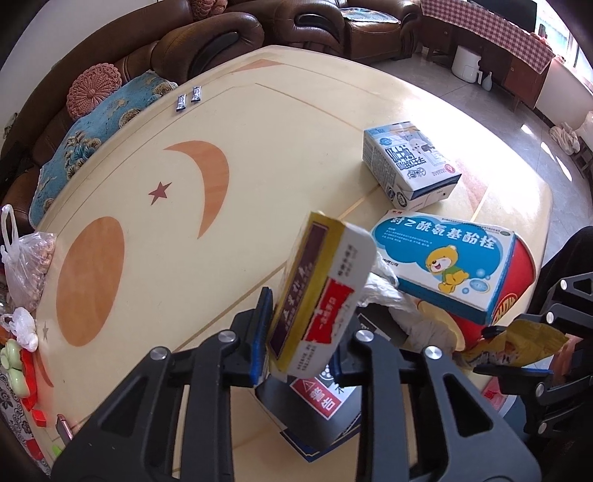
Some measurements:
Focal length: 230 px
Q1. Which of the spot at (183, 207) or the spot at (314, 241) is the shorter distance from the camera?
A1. the spot at (314, 241)

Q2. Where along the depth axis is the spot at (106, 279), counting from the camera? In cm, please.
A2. ~20.8 centimetres

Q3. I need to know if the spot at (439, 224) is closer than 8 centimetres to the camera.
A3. no

